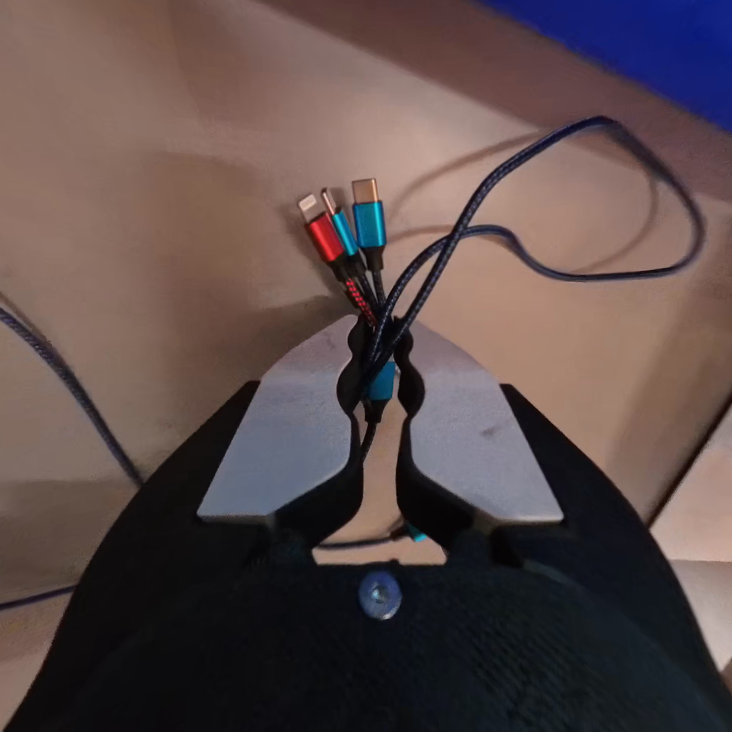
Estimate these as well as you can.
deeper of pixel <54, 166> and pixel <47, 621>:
Pixel <47, 621>
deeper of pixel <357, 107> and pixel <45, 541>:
Pixel <45, 541>
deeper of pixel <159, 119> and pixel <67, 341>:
Pixel <67, 341>
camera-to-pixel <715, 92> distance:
11.7 cm
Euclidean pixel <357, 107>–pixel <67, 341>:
15.5 cm
